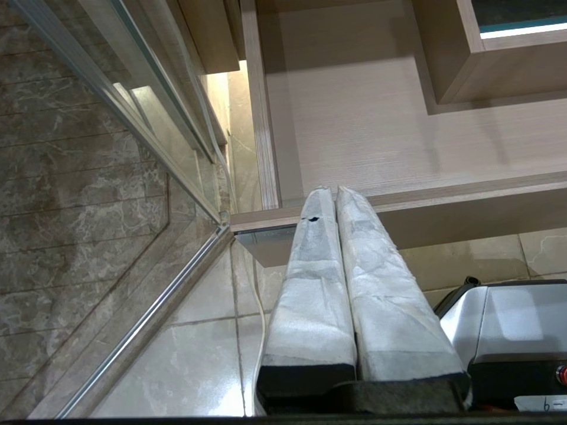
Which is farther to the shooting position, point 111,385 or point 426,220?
point 111,385

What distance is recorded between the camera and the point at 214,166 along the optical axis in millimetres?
786

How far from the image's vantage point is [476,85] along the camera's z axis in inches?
20.62

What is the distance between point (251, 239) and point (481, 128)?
1.336 feet

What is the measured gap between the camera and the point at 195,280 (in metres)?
0.744

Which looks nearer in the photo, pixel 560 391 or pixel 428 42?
pixel 560 391

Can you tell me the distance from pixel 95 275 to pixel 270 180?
488mm

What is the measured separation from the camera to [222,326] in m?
0.727

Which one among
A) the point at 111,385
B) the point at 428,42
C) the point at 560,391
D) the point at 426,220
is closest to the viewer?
the point at 426,220

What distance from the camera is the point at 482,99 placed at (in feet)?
1.847

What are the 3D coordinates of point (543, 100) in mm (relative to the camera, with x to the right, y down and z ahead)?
(390, -169, 560)

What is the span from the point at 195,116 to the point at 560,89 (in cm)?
58.2

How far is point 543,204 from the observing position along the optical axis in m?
0.369

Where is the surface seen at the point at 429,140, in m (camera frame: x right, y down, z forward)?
(0.211, -0.104, 0.550)

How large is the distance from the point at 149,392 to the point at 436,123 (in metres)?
0.673

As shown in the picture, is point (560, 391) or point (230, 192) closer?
point (560, 391)

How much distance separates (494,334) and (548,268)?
1.208ft

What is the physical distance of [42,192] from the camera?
791 millimetres

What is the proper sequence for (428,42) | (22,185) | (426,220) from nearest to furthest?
(426,220) < (428,42) < (22,185)

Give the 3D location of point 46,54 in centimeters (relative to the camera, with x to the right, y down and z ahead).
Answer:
(-50.3, -33.6, 83.2)

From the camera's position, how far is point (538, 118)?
1.813 feet

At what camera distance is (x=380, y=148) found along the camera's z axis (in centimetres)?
55.0

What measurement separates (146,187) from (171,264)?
17.6cm
